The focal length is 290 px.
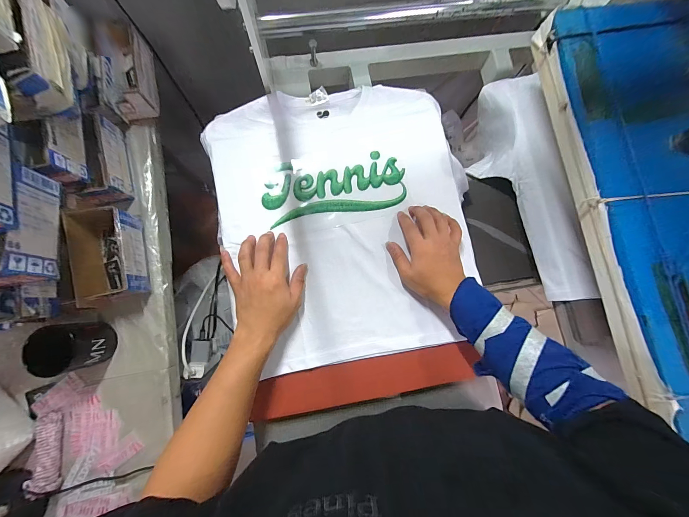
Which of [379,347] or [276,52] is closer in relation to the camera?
[379,347]

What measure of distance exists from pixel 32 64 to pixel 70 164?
0.500ft

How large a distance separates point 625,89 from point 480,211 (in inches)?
13.71

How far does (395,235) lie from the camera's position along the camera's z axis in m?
0.49

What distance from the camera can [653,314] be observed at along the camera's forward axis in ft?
1.21

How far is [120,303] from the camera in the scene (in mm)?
566

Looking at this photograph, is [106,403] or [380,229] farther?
[106,403]

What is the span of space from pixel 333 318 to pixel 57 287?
0.47 meters

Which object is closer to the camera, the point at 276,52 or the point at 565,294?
the point at 565,294

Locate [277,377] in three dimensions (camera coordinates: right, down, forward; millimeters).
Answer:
(-103, 182, 443)

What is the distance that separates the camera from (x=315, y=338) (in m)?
0.46

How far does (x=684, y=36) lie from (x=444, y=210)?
39.8 centimetres

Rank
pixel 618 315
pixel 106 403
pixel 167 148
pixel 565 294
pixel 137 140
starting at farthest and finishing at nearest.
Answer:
pixel 167 148 → pixel 137 140 → pixel 106 403 → pixel 565 294 → pixel 618 315

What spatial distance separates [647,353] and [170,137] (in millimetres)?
1181

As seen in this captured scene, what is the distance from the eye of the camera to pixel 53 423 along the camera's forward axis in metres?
0.53

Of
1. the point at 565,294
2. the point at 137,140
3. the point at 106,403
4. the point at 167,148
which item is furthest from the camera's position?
the point at 167,148

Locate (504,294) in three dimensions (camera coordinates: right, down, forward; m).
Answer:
(0.744, 0.170, 1.345)

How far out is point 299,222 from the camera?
18.77 inches

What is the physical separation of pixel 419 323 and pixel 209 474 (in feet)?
1.10

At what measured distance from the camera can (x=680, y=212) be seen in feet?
1.26

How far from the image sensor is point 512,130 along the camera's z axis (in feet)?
1.80

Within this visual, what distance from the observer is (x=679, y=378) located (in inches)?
14.06

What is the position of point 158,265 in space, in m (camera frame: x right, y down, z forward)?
(-0.381, 0.014, 0.593)
